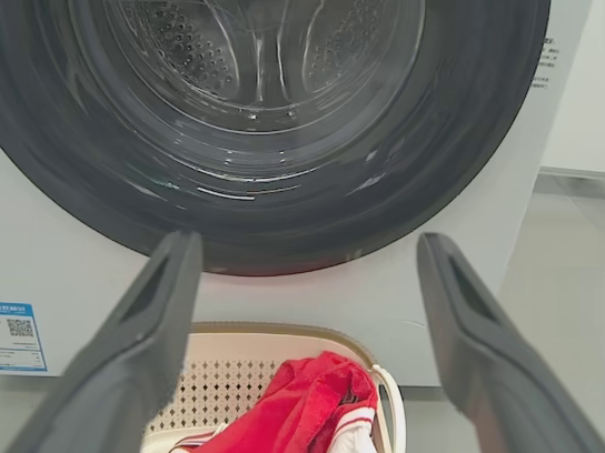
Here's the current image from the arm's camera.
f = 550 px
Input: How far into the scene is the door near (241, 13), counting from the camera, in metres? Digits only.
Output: 0.465
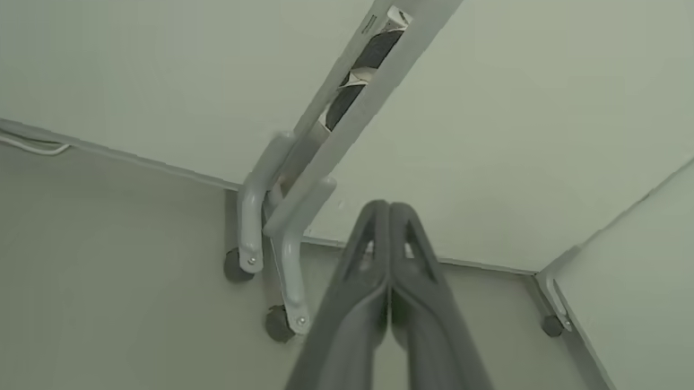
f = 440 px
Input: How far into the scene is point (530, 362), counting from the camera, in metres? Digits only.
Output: 0.975
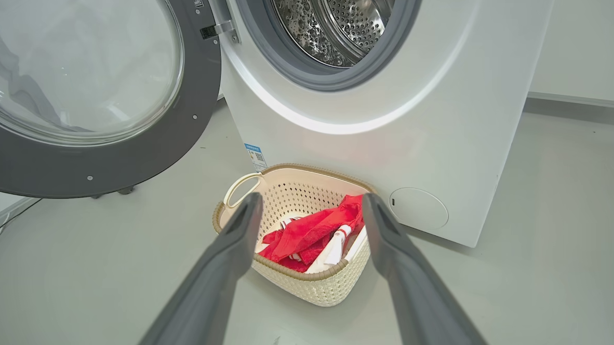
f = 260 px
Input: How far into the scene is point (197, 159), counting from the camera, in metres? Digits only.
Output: 0.948
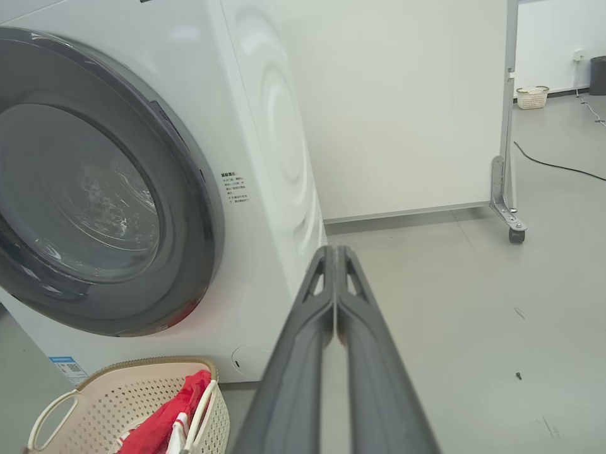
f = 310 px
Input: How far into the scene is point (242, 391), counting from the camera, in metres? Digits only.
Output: 0.630
